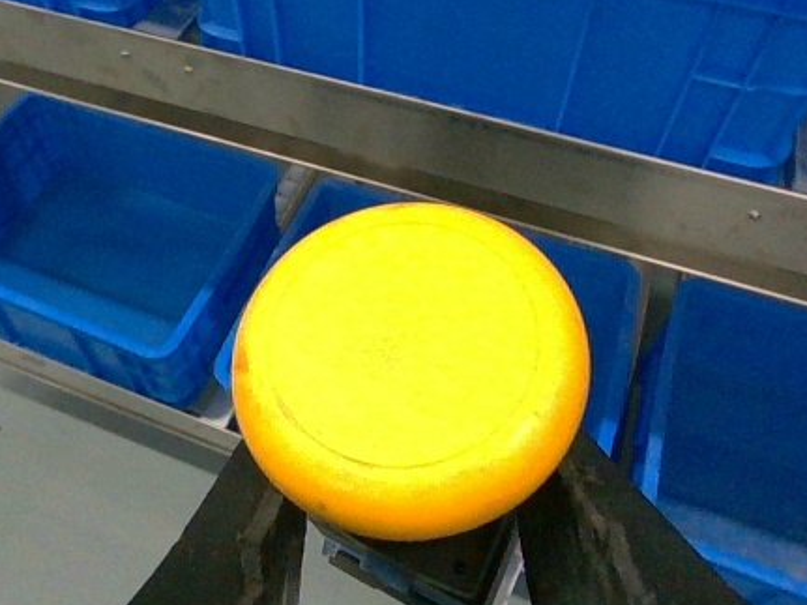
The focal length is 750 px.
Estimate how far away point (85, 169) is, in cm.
116.7
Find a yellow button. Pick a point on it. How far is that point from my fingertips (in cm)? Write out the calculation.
Where the fingertips would meet: at (404, 408), depth ≈ 10.1 cm
Yellow button: at (412, 358), depth ≈ 7.5 cm
Forward = object depth - fingertip depth = 7.5 - 10.1 = -2.6 cm
Right of the fingertips ≈ -0.1 cm
Down from the fingertips ≈ -1.1 cm
Straight-line distance = sqrt(forward^2 + right^2 + down^2) = sqrt((-2.6)^2 + (-0.1)^2 + (-1.1)^2) = 2.8 cm
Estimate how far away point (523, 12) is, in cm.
42.3
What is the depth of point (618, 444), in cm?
80.9
